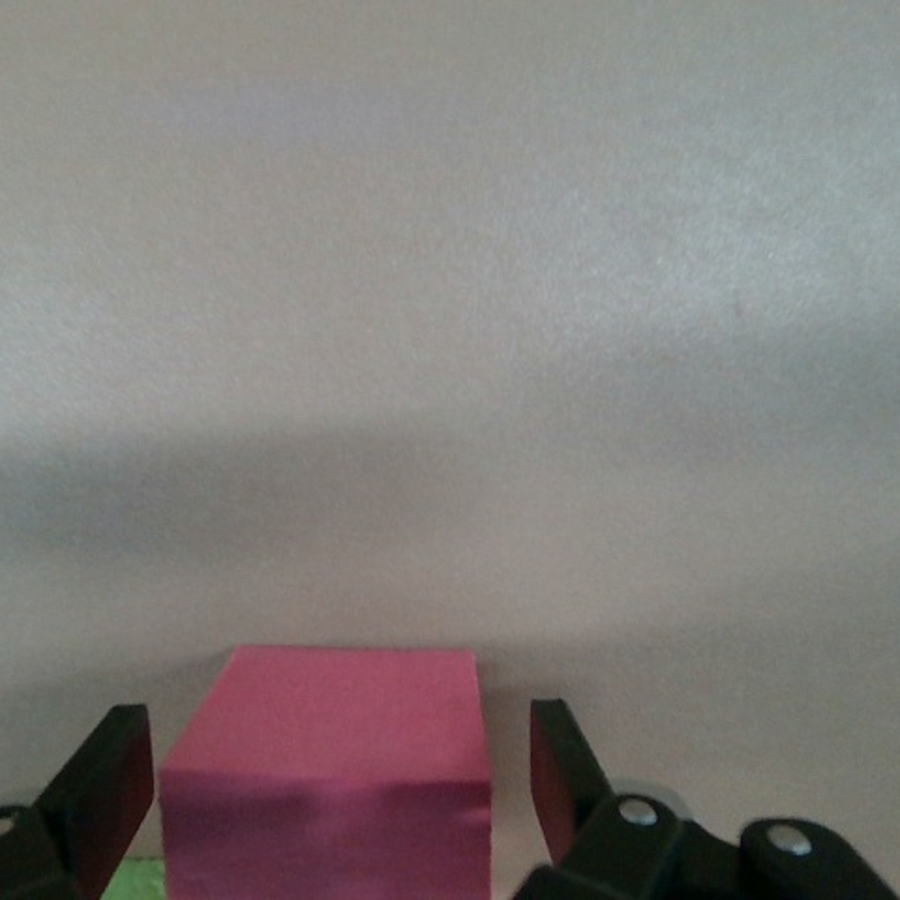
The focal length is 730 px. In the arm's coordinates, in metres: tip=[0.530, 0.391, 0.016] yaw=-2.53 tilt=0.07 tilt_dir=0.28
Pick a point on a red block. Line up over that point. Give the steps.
Red block: at (327, 773)
Spot straight below the gripper: (342, 717)
Error right in the picture ≈ 0.002 m
Error up in the picture ≈ 0.006 m (measured in the arm's xy plane; from this camera angle, the point appears below the landing spot)
Picture right, in the arm's axes = (cos(yaw), sin(yaw)) = (cos(-2.53), sin(-2.53)) = (-0.819, -0.574)
Picture up, in the arm's axes = (-sin(yaw), cos(yaw)) = (0.574, -0.819)
Move = error right · picture right + error up · picture up = 0.002 · (-0.819, -0.574) + 0.006 · (0.574, -0.819) = (0.002, -0.006) m
Target = tip + move = (0.530, 0.391) + (0.002, -0.006) = (0.532, 0.385) m
Distance to move = √(0.002² + (-0.006)²) = 0.006 m
Lined up before moving (within 0.02 m)? 0.006 < 0.02, so yes
